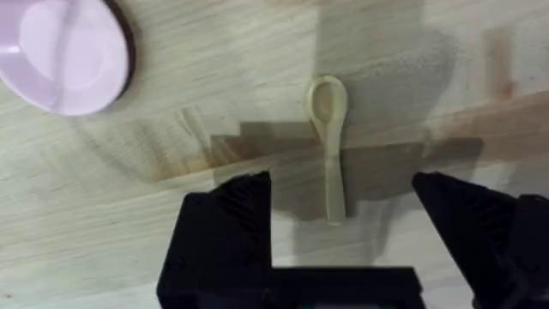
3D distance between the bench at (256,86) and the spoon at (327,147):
6.2 cm.
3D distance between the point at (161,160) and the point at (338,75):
13.1 cm.
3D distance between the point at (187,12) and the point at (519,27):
19.1 cm.
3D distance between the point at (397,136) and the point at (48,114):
22.9 cm.
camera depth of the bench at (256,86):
19.4 cm.
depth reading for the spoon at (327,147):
21.2 cm.
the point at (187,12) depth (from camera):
17.6 cm.
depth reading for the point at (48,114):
20.1 cm.
